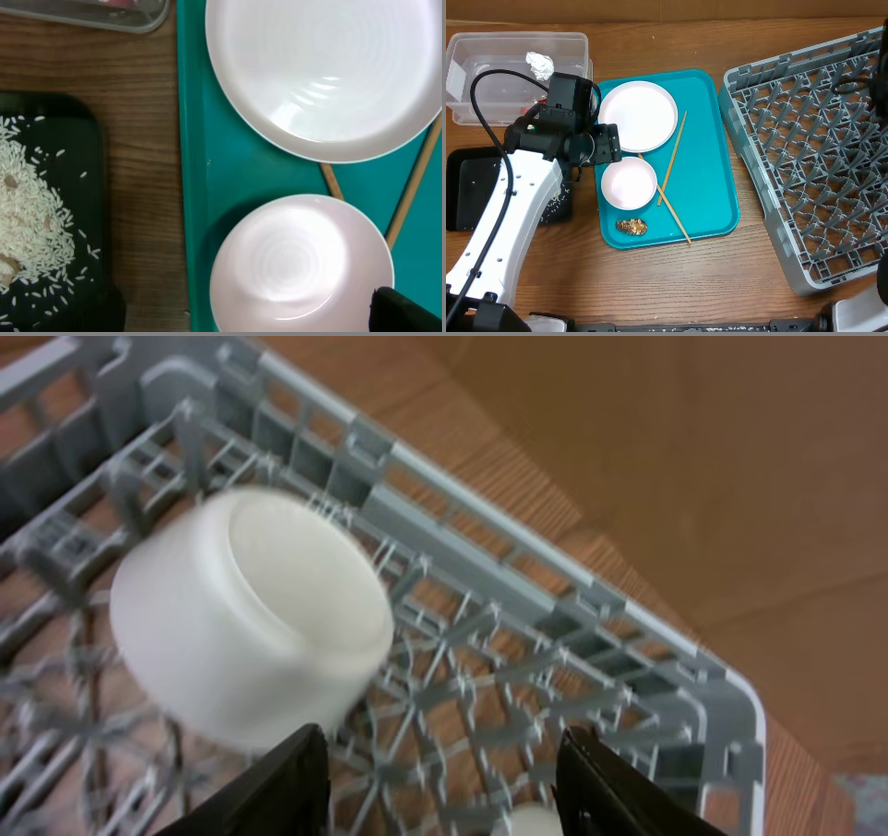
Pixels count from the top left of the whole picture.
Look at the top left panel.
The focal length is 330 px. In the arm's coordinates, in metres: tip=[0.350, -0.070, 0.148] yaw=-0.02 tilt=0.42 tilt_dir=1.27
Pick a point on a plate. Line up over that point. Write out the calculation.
Plate: pixel (335, 71)
Where the gripper would land: (221, 218)
Gap right in the image ≈ 0.083 m
Gap up in the image ≈ 0.111 m
Image right, in the arm's axes = (cos(yaw), sin(yaw)) = (cos(-0.02), sin(-0.02)) = (1.000, -0.020)
Image up, in the arm's axes = (-sin(yaw), cos(yaw)) = (0.020, 1.000)
Move = gap right * image right + gap up * image up = 0.083 * (1.000, -0.020) + 0.111 * (0.020, 1.000) = (0.085, 0.109) m
New position = tip + move = (0.350, -0.070) + (0.085, 0.109) = (0.435, 0.039) m
Length of the move = sqrt(0.085^2 + 0.109^2) = 0.138 m
Lined up to begin with (within 0.02 m)? 0.138 >= 0.02, so no
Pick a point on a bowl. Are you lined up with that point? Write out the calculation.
Bowl: pixel (299, 274)
Where the gripper would land: (221, 218)
Gap right in the image ≈ 0.059 m
Gap up in the image ≈ -0.042 m
Image right, in the arm's axes = (cos(yaw), sin(yaw)) = (cos(-0.02), sin(-0.02)) = (1.000, -0.020)
Image up, in the arm's axes = (-sin(yaw), cos(yaw)) = (0.020, 1.000)
Move = gap right * image right + gap up * image up = 0.059 * (1.000, -0.020) + (-0.042) * (0.020, 1.000) = (0.058, -0.043) m
New position = tip + move = (0.350, -0.070) + (0.058, -0.043) = (0.408, -0.113) m
Length of the move = sqrt(0.058^2 + (-0.043)^2) = 0.072 m
Lined up (within 0.02 m)? 0.072 >= 0.02, so no
